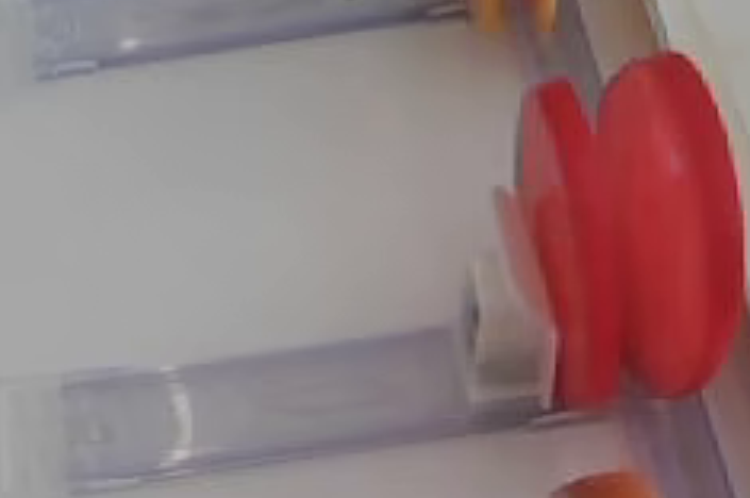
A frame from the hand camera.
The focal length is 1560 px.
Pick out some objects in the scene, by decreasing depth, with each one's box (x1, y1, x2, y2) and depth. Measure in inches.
clear plastic holder: [0, 329, 552, 498], 16.8 in
red toy food slice: [514, 80, 622, 409], 14.5 in
red toy food slice: [597, 54, 744, 396], 14.0 in

